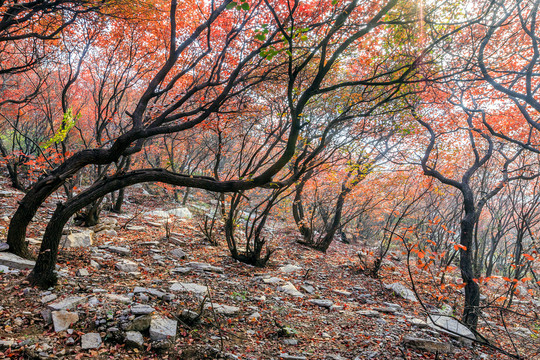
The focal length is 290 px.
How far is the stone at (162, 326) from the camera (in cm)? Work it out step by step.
Opposite edges: (149, 328), (177, 328)
Physical size ≈ 32.8 cm
Size in pixels = 177 - 149 = 28 px
Depth = focal length · physical size / size in pixels = 290 · 32.8 / 28 = 339.7 cm
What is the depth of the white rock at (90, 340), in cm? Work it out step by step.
Opposite edges: (80, 340), (102, 340)
Physical size ≈ 21.9 cm
Size in pixels = 102 - 80 = 22 px
Depth = focal length · physical size / size in pixels = 290 · 21.9 / 22 = 288.7 cm
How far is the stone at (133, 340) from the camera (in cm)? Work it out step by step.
Opposite edges: (123, 339), (143, 340)
Physical size ≈ 21.6 cm
Size in pixels = √((143 - 123)² + (340 - 339)²) = 20 px
Depth = focal length · physical size / size in pixels = 290 · 21.6 / 20 = 313.2 cm
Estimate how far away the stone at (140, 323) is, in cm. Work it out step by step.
Opposite edges: (129, 324), (150, 324)
Physical size ≈ 24.1 cm
Size in pixels = 150 - 129 = 21 px
Depth = focal length · physical size / size in pixels = 290 · 24.1 / 21 = 332.8 cm
